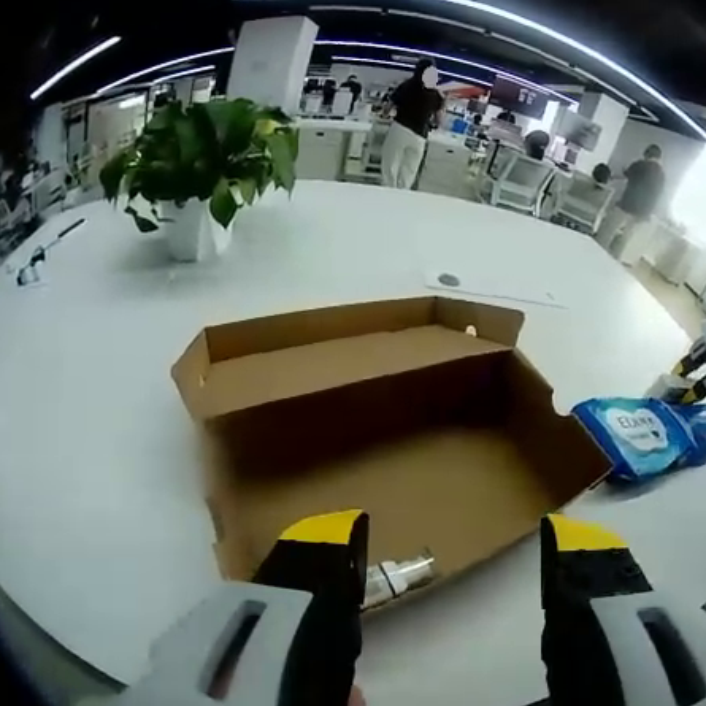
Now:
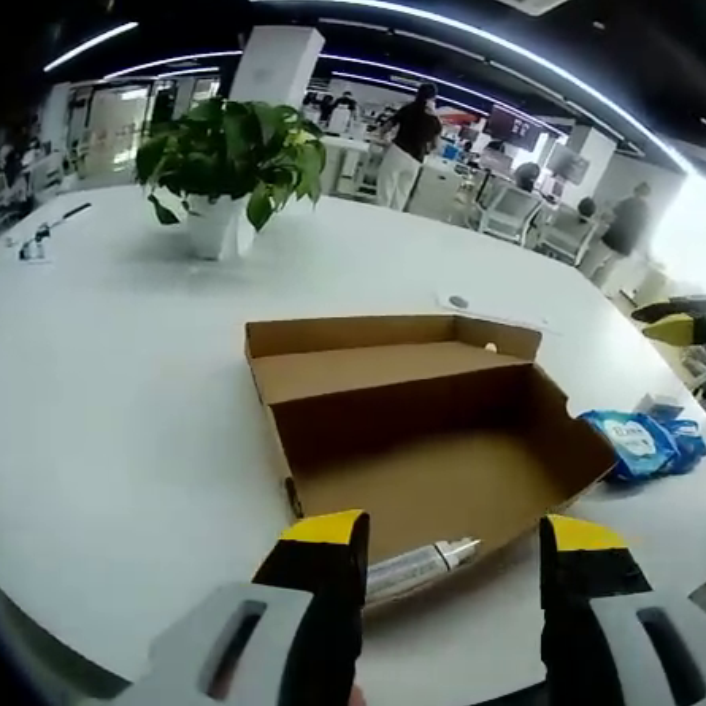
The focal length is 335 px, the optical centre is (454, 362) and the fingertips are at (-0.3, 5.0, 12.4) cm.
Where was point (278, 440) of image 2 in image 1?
[211, 456]
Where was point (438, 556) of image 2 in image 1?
[382, 576]
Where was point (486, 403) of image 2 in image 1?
[464, 396]
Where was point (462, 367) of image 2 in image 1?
[433, 358]
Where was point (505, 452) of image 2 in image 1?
[489, 453]
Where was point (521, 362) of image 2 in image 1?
[499, 349]
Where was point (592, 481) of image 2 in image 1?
[588, 485]
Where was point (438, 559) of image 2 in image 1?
[382, 579]
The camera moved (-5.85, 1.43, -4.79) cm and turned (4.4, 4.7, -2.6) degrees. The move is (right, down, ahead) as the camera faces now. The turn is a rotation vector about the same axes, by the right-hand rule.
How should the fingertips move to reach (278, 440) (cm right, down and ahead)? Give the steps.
Match in image 1: (211, 456)
Lens distortion: too large to triangulate
Estimated depth: about 19.3 cm
Right of the camera: about -11.5 cm
Down from the camera: about 5.1 cm
From the fingertips = (right, down, depth) - fingertips = (-11.5, 5.1, 19.3) - (-0.3, 5.0, 12.4) = (-11.2, 0.1, 6.9) cm
Is that point where the fingertips would close? no
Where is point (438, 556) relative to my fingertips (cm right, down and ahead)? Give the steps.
Match in image 1: (382, 576)
Lens distortion: too large to triangulate
Estimated depth: about 22.8 cm
Right of the camera: about -1.3 cm
Down from the camera: about 15.0 cm
From the fingertips = (right, down, depth) - fingertips = (-1.3, 15.0, 22.8) - (-0.3, 5.0, 12.4) = (-1.0, 10.0, 10.4) cm
Is that point where the fingertips would close? no
